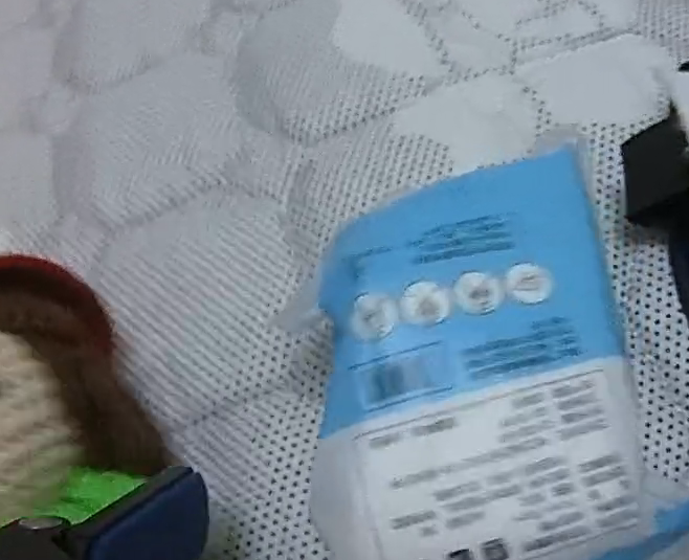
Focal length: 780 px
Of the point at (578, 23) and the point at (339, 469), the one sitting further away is the point at (578, 23).
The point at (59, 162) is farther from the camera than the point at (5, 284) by 9.9cm.
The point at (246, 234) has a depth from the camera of 22.7cm.
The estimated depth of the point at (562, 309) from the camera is 14.4cm.
